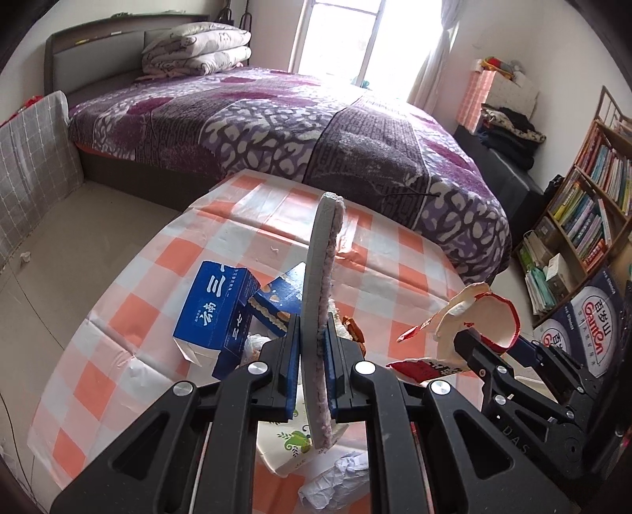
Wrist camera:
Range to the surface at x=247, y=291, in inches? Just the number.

10.9

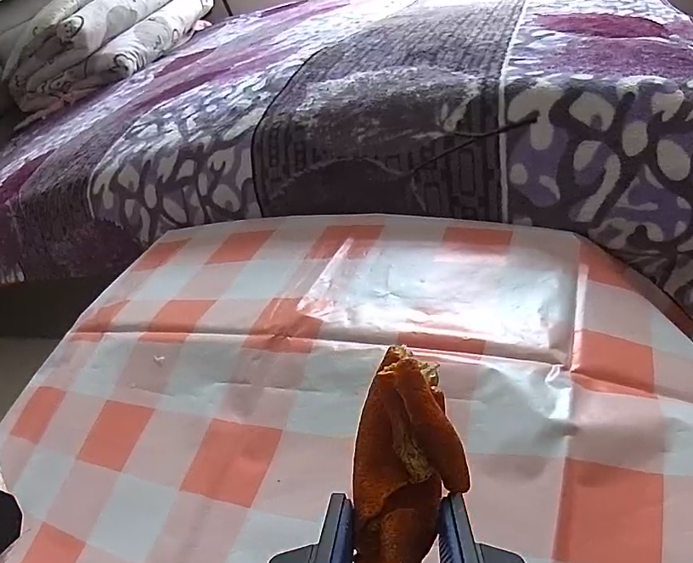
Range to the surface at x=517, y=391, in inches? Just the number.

11.0

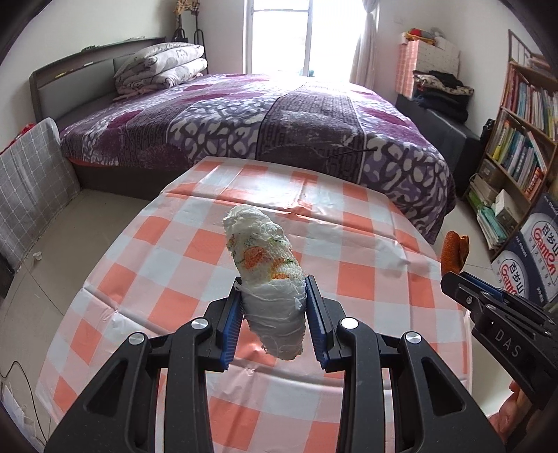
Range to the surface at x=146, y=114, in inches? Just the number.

23.3

